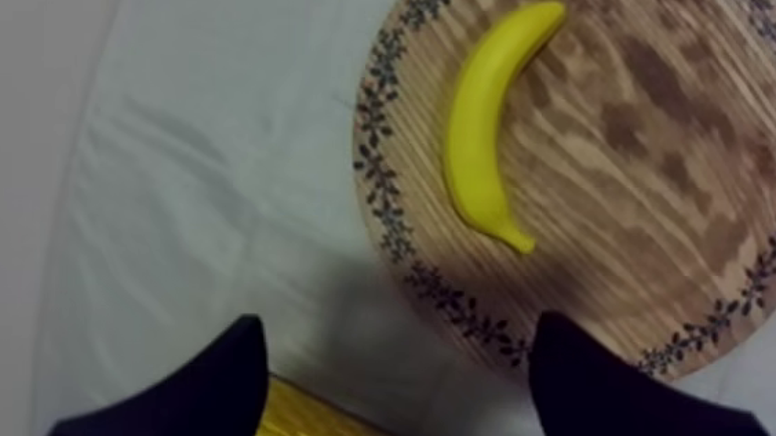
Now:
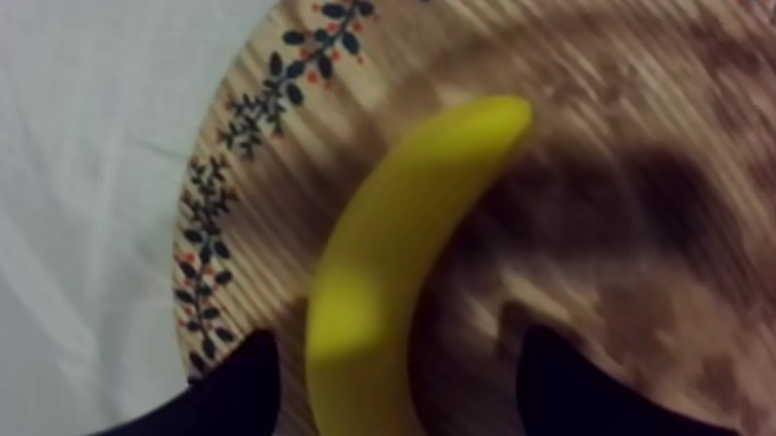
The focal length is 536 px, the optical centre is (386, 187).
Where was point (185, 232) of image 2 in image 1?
[370, 70]
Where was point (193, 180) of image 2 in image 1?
[381, 41]
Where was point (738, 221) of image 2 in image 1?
[676, 75]
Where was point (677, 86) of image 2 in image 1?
[639, 5]
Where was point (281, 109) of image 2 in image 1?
[438, 6]
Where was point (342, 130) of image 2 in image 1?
[470, 18]
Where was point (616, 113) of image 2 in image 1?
[609, 18]
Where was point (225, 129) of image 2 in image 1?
[404, 14]
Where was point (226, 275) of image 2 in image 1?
[394, 94]
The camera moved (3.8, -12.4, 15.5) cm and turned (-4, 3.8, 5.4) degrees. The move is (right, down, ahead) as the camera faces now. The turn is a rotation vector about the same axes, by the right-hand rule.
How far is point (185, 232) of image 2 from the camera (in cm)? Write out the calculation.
Same point in image 1: (370, 70)
Lens distortion: too large to triangulate
Estimated depth ≈ 20.7 cm
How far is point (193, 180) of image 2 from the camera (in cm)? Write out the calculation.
Same point in image 1: (381, 41)
Lens distortion: too large to triangulate
Estimated depth ≈ 20.3 cm
